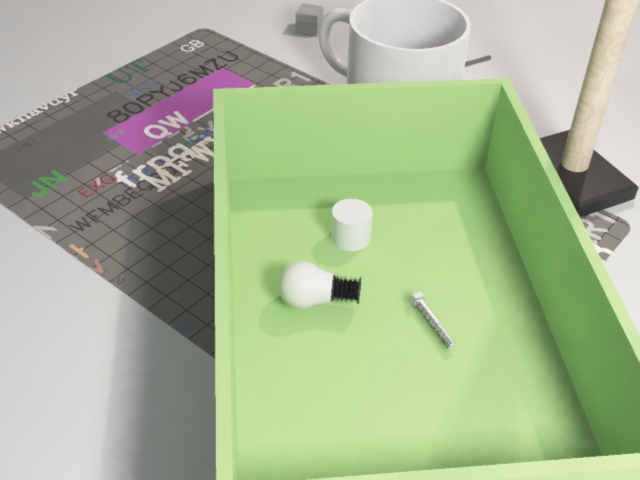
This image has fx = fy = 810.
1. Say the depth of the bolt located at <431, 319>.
47.7 centimeters or so.
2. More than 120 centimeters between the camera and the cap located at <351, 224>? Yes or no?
No
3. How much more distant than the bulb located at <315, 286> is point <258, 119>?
7.5 centimeters.
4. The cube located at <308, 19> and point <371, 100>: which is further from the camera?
The cube located at <308, 19>, it's more distant.
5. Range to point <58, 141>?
Maybe 61.7 centimeters.
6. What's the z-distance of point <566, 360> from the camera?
I'd say 46.0 centimeters.
